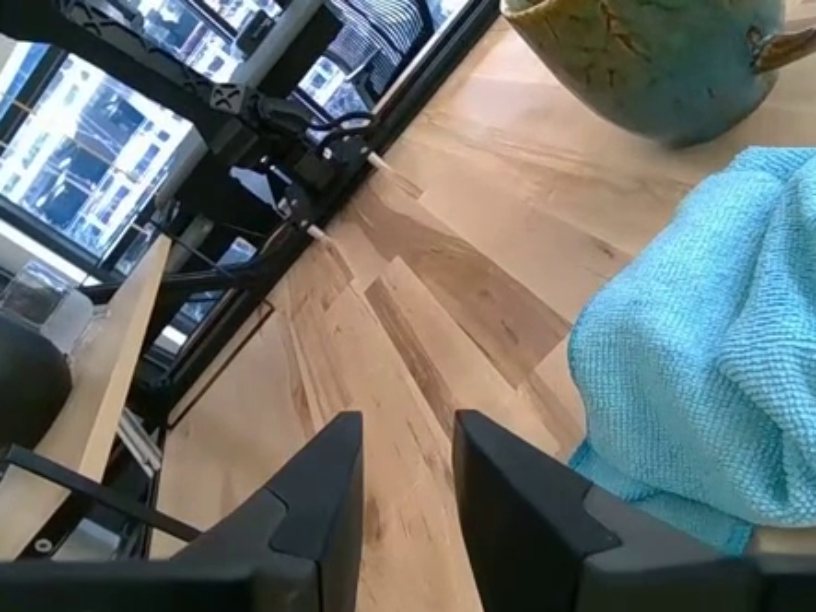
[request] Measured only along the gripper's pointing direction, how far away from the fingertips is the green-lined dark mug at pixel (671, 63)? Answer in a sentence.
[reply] For the fingertips to be even with the green-lined dark mug at pixel (671, 63), the arm must advance 184 millimeters.
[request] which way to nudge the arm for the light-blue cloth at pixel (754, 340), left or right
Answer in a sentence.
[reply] To line up with the light-blue cloth at pixel (754, 340), the gripper must shift right.
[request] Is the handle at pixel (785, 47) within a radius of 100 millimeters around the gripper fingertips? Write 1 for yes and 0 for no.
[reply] 0
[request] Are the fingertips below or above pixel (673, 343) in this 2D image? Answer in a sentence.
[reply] In the 2D image, the fingertips are below pixel (673, 343).
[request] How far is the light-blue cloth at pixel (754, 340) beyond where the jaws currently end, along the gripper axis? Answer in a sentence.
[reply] Along the tool axis, the light-blue cloth at pixel (754, 340) sits beyond the tool tip by 56 millimeters.
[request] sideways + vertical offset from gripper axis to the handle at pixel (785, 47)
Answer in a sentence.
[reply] The in-plane displacement from the gripper axis to the handle at pixel (785, 47) amounts to 167 millimeters right and 81 millimeters up.
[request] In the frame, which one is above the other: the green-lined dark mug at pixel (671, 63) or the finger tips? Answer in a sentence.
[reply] The green-lined dark mug at pixel (671, 63) appears above the finger tips in the frame.
